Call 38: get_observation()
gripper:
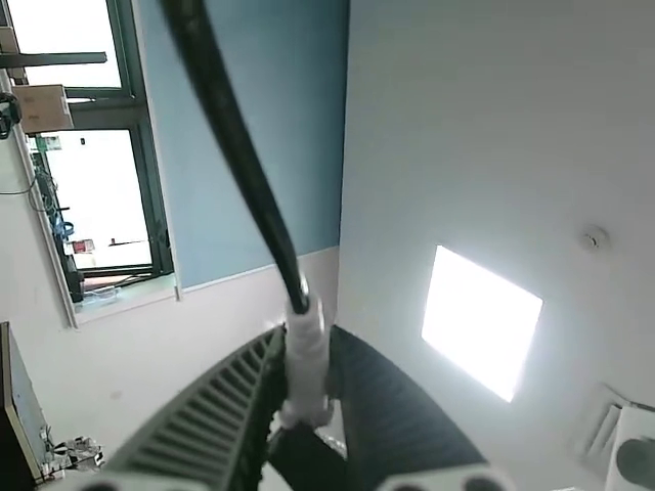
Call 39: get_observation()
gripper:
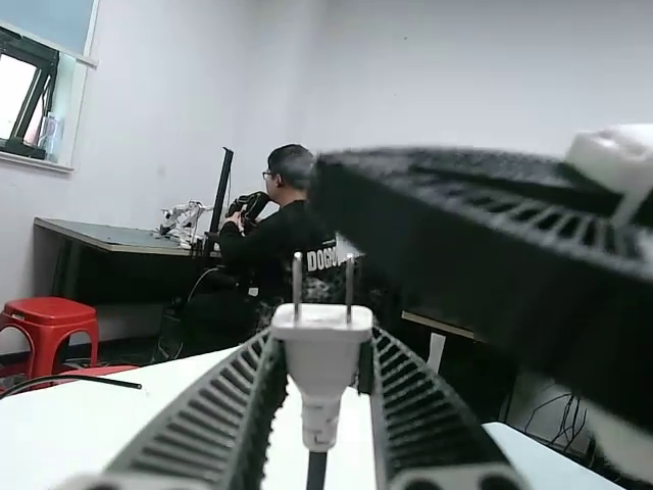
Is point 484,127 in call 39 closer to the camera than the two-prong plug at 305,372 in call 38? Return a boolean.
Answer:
false
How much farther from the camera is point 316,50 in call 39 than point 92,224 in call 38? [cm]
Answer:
49
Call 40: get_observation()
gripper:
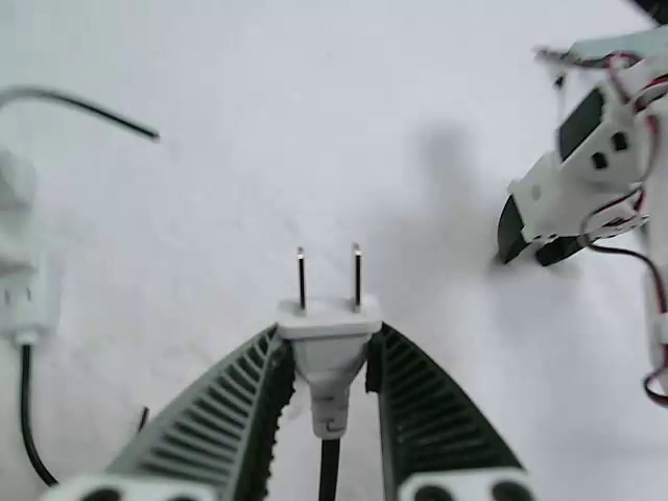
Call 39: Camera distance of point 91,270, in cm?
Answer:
208
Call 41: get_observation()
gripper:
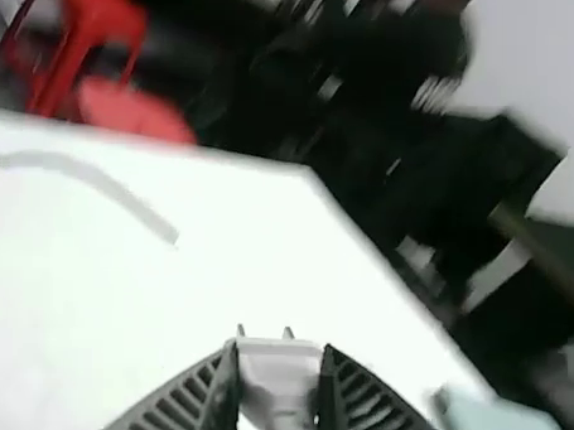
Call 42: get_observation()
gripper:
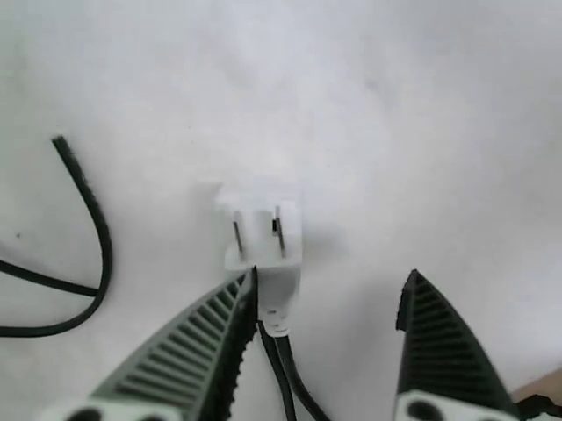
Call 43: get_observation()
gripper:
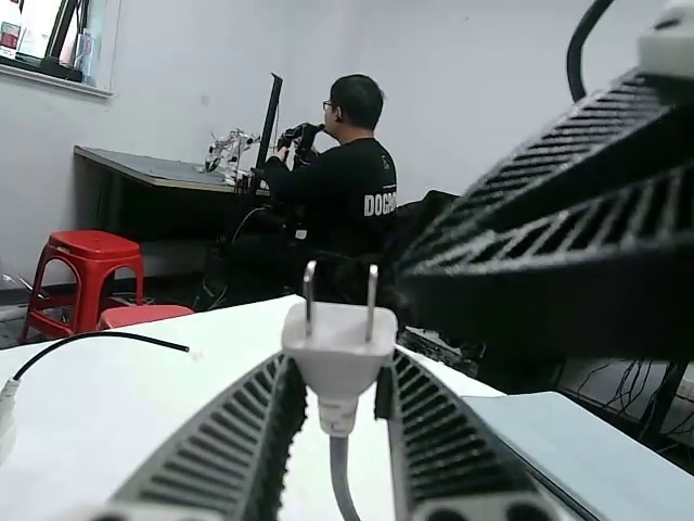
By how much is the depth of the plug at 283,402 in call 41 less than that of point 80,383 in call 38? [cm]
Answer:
219
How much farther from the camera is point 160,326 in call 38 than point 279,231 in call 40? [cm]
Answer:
209
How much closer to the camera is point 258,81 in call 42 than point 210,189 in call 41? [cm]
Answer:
46
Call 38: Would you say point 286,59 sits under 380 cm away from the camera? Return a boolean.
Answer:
true
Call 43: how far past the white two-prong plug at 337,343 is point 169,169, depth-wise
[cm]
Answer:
180
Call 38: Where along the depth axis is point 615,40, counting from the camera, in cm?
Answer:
125
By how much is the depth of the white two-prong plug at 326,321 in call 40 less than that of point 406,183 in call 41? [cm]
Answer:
149
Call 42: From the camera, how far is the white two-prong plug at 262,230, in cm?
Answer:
14
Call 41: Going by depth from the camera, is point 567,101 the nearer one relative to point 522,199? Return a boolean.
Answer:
false
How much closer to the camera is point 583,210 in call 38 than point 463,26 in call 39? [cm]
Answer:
70
